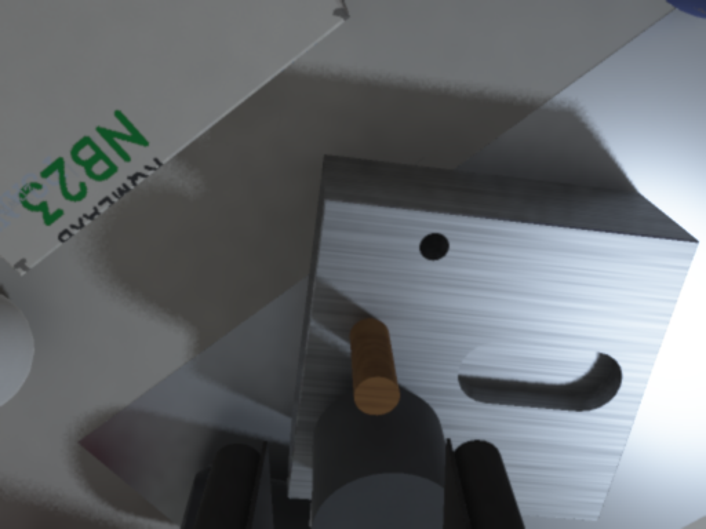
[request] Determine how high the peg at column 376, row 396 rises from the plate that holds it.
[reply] 3 cm.
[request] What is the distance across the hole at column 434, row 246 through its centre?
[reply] 1 cm.
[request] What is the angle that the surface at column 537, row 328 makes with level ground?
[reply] 0°.
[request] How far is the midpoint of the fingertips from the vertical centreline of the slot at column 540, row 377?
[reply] 9 cm.
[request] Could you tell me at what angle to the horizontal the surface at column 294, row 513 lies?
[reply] 78°.
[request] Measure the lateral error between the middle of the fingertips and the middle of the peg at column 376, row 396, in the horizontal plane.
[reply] 4 cm.
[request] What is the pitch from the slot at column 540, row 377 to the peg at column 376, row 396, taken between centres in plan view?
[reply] 6 cm.
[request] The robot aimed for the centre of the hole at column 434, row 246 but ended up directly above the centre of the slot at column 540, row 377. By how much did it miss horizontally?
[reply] 6 cm.
